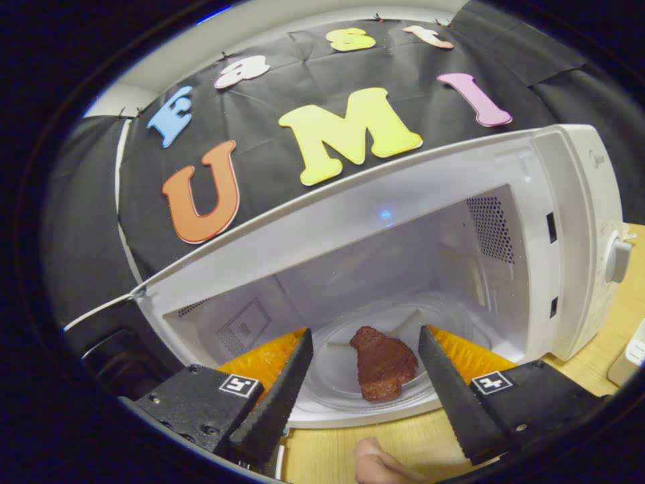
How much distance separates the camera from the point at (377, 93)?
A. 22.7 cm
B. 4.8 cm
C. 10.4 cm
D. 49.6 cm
D
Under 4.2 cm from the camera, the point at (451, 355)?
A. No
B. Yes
A
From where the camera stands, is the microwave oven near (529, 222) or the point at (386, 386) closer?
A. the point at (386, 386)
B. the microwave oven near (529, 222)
B
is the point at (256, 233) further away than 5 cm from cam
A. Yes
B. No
A
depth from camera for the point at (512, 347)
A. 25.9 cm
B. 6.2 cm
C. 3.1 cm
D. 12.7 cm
D
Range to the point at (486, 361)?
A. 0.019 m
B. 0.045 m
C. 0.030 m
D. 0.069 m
D
